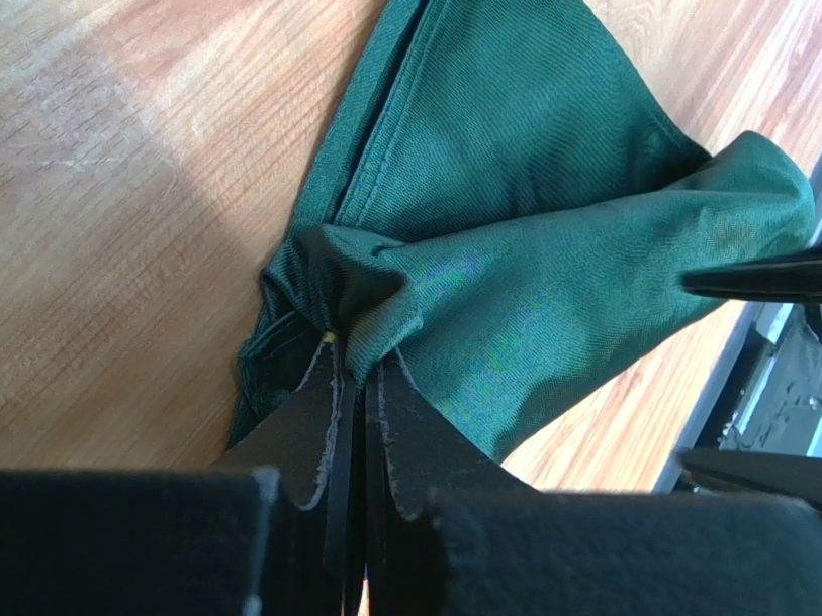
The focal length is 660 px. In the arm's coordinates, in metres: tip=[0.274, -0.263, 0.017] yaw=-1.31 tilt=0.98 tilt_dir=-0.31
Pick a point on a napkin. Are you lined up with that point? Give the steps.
Napkin: pixel (513, 157)
Spot straight below the gripper: (330, 343)
Offset right in the image ≈ 0.064 m
Offset up in the image ≈ 0.047 m
Image right, in the arm's axes = (cos(yaw), sin(yaw)) = (cos(-1.31), sin(-1.31)) = (0.258, -0.966)
Image up, in the arm's axes = (-sin(yaw), cos(yaw)) = (0.966, 0.258)
Move = offset right * image right + offset up * image up = 0.064 * (0.258, -0.966) + 0.047 * (0.966, 0.258) = (0.062, -0.050) m
Target = tip + move = (0.274, -0.263) + (0.062, -0.050) = (0.336, -0.313) m
Distance to move = sqrt(0.062^2 + (-0.050)^2) = 0.080 m
Lined up (within 0.02 m)? 0.080 >= 0.02, so no
